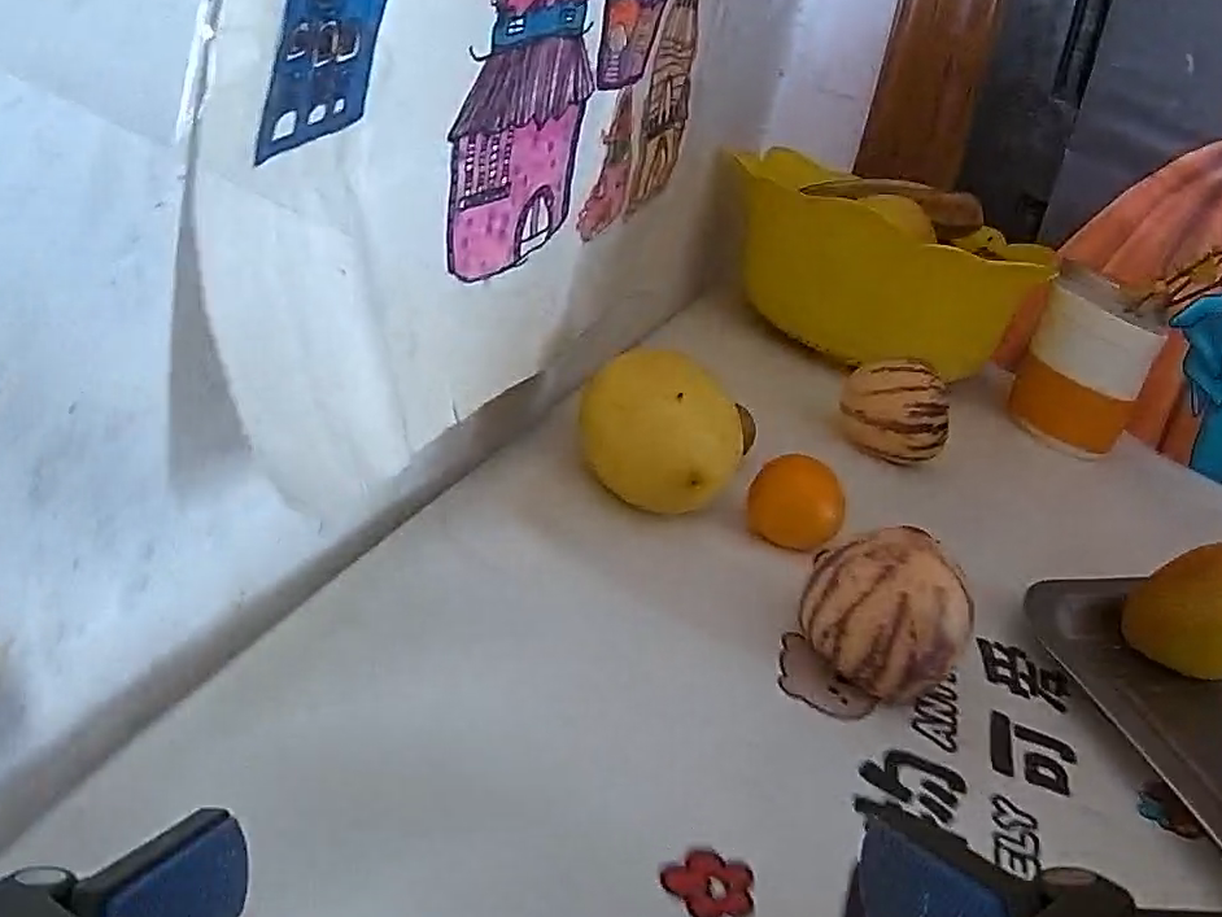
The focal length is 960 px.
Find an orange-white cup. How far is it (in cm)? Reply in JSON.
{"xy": [1090, 357], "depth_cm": 49.5}
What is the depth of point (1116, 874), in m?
0.229
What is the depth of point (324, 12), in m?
0.160
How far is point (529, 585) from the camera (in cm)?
28.0
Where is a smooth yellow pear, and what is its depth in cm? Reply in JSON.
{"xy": [1205, 615], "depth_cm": 30.6}
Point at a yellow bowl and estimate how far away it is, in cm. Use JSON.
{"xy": [838, 275], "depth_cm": 49.0}
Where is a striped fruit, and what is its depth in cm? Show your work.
Pixel: (887, 603)
Opposite edges: (837, 547), (942, 678)
Size in pixels = √((942 − 837)² + (678 − 547)²) = 168 px
True size ≈ 4.9 cm
Distance from the camera = focal length × true size ÷ size in pixels = 960 × 4.9 ÷ 168 = 28.0 cm
